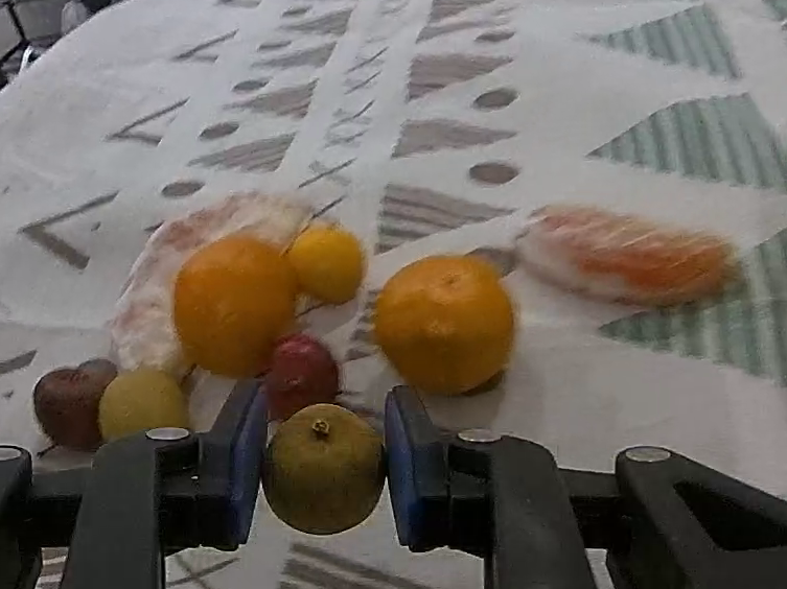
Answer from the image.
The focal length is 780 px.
To set a cup at the far left of the pair in the image, next to which object should it go, the dull yellow-brown round fruit seen at (322, 470) or the small orange fruit seen at (444, 319)?
the dull yellow-brown round fruit
Suppose the robot spins its wrist half a turn around the camera's viewing axis. Would the dull yellow-brown round fruit seen at (322, 470) then appear left or right of the small orange fruit seen at (444, 319)?
right
A shout from the camera bounces off each object. Which of the dull yellow-brown round fruit seen at (322, 470) or the small orange fruit seen at (444, 319) sends its echo back quicker?
the dull yellow-brown round fruit
With fake shallow focus locked on the nearest part of the scene, which of the dull yellow-brown round fruit seen at (322, 470) or the small orange fruit seen at (444, 319) would look crisper?
the dull yellow-brown round fruit
